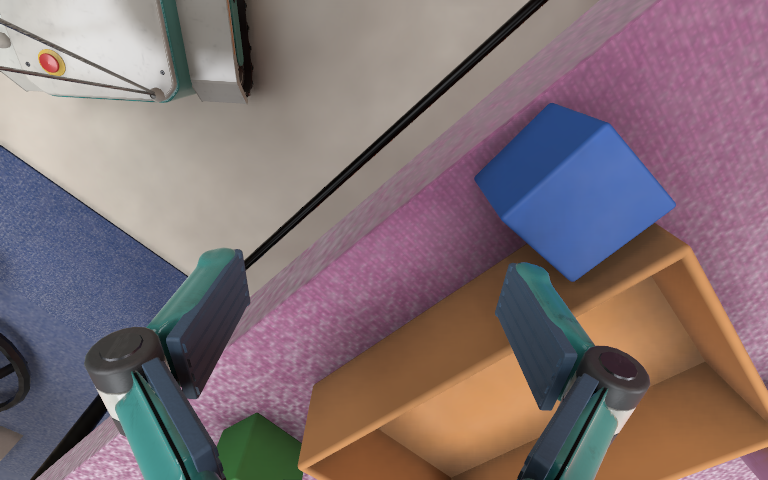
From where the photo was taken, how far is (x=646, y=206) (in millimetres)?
140

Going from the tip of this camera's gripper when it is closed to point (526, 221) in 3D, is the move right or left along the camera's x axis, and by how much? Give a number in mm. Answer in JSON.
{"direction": "right", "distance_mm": 60}

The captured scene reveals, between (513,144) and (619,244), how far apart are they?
0.209 ft

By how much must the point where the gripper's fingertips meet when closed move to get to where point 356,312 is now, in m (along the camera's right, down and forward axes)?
(-0.015, 0.031, 0.094)

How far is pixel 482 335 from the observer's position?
180mm

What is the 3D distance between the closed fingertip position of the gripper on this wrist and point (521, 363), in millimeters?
57

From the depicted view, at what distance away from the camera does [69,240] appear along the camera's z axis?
112.4 cm

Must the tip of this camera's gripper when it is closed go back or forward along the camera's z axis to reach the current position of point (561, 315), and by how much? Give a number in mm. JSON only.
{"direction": "back", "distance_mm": 30}

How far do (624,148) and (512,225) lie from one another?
47 millimetres

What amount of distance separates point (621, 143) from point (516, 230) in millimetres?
47

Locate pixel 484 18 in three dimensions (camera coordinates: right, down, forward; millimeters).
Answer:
(241, -530, 849)

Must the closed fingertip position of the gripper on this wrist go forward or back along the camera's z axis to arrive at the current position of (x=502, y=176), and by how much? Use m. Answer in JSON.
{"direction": "forward", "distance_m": 0.025}

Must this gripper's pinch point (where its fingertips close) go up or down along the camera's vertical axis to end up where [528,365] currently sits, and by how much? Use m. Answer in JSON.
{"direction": "down", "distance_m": 0.024}

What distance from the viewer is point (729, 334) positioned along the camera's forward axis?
161 millimetres

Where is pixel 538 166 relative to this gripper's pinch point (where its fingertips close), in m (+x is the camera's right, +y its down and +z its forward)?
(0.065, -0.045, 0.007)

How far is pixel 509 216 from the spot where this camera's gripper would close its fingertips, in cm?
5.9

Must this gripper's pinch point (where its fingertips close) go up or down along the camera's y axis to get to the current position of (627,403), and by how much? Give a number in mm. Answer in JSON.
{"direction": "down", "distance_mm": 24}

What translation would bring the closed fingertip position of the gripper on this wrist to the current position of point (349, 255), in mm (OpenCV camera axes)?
(-17, -7, 73)

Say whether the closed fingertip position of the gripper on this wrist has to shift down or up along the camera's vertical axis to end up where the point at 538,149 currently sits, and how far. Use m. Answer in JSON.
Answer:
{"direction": "up", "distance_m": 0.054}

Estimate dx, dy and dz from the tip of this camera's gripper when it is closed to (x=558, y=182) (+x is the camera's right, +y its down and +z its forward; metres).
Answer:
(0.069, -0.038, -0.001)
